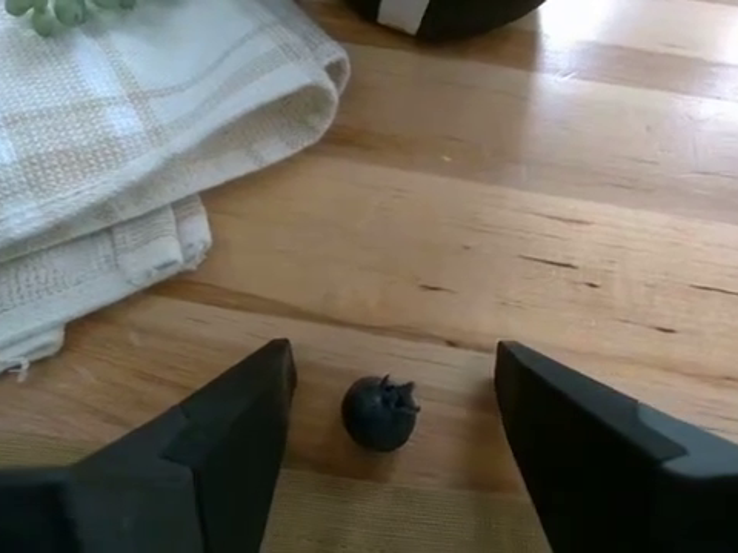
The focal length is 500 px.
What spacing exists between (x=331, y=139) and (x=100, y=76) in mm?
58

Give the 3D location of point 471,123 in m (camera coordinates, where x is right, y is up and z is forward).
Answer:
(0.029, 0.044, 0.143)

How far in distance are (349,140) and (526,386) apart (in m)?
0.081

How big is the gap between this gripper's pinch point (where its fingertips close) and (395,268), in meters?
0.025

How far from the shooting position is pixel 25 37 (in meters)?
0.114

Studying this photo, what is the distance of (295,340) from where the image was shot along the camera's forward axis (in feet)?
0.375

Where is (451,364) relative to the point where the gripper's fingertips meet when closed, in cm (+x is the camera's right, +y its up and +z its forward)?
(1.2, -0.2, 0.5)

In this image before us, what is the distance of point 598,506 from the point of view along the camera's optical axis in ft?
0.232

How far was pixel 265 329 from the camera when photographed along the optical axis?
115mm

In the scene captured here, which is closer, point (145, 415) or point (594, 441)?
point (594, 441)

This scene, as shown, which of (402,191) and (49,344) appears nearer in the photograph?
(49,344)

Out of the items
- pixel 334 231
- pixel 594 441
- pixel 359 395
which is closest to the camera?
pixel 594 441

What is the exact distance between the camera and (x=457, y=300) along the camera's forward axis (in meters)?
0.121

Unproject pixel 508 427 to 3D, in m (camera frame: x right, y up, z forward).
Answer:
(0.027, -0.030, 0.099)

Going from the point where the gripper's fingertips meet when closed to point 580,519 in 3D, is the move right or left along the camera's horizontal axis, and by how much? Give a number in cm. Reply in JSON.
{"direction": "right", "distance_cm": 2.5}

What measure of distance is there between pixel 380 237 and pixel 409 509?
6.3 cm

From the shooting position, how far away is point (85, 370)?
10.7cm

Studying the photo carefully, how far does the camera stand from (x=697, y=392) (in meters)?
0.117

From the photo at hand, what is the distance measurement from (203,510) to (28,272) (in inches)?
2.92

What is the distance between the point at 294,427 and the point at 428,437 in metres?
0.029

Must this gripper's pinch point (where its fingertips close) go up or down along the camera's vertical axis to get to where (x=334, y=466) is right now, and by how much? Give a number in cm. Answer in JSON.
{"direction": "down", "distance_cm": 2.1}

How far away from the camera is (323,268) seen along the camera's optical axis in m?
0.122

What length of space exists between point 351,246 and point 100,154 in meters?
0.060

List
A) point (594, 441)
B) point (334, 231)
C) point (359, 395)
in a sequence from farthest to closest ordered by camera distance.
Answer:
1. point (334, 231)
2. point (359, 395)
3. point (594, 441)

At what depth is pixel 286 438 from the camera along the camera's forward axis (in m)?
0.098

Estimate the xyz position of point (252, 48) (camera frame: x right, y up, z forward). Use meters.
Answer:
(-0.028, 0.055, 0.119)
